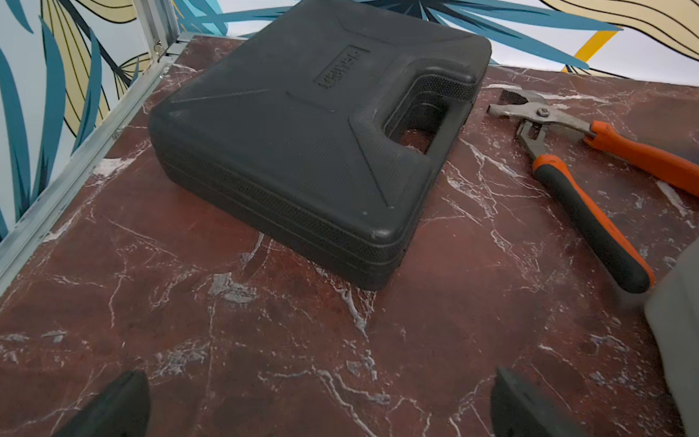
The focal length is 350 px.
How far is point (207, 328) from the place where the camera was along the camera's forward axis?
8.37 inches

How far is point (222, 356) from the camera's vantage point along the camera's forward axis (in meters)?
0.205

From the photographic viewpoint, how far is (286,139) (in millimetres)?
215

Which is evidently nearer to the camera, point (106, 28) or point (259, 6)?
point (106, 28)

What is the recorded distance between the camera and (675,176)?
30.9cm

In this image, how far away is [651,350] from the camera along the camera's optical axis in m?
0.236

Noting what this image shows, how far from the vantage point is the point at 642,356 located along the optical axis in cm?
23.3

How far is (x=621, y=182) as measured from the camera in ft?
1.033

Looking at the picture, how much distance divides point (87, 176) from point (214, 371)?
0.188m

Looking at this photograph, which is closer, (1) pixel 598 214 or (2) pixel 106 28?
(1) pixel 598 214

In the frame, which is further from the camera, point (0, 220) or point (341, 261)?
point (0, 220)

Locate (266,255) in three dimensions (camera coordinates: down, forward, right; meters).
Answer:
(0.023, 0.243, -0.058)

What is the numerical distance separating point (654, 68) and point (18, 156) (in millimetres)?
669

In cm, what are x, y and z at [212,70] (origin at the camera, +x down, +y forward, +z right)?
(-10.4, 24.9, -10.4)

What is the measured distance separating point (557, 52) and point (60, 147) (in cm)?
55.4

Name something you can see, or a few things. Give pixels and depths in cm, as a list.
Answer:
- pliers (588, 214): 26.5 cm
- case (293, 132): 21.9 cm

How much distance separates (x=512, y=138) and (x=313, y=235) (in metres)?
0.224

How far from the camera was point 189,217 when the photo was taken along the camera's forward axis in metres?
0.254
